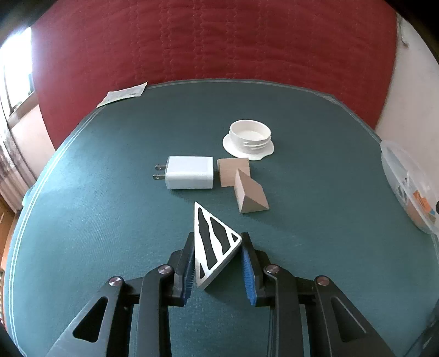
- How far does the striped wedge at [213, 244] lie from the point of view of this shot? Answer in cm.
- It's roughly 9.9 cm from the lens.
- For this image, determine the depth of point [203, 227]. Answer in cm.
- I'd say 10.6 cm.
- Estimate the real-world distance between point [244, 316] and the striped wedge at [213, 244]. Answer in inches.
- Roughly 2.3 in.
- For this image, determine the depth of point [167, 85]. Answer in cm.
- Roughly 40.1 cm from the viewpoint.
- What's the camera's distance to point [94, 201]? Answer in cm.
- About 15.1 cm from the camera.
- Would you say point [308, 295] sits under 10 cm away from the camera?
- yes
